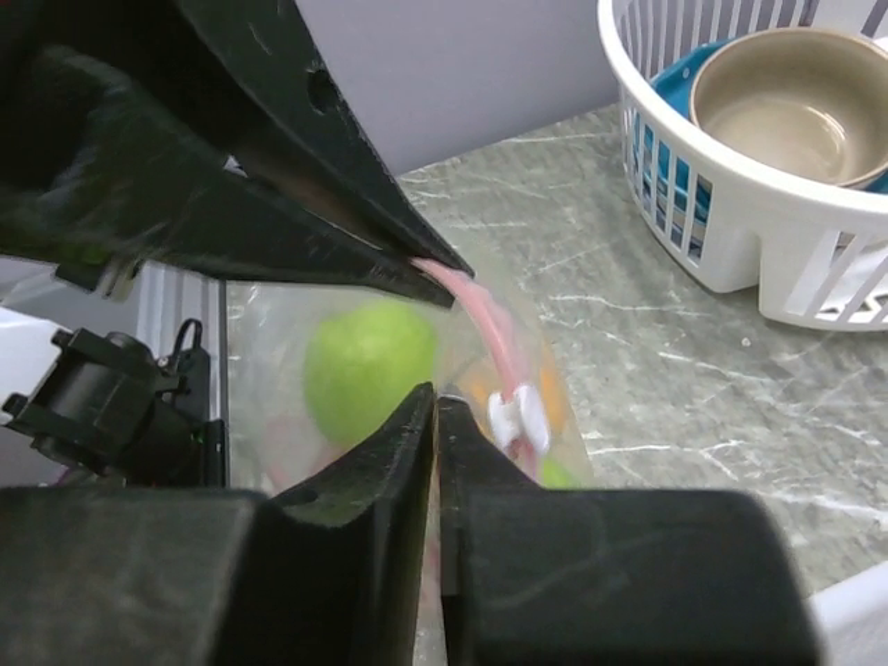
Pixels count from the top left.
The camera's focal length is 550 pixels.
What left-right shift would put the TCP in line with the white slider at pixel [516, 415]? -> 2 centimetres to the right
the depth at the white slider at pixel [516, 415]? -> about 12 centimetres
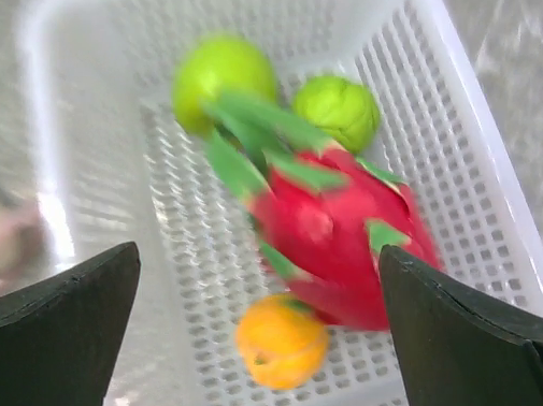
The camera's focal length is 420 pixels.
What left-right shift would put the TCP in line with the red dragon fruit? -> 4 centimetres to the right
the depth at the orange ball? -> about 27 centimetres
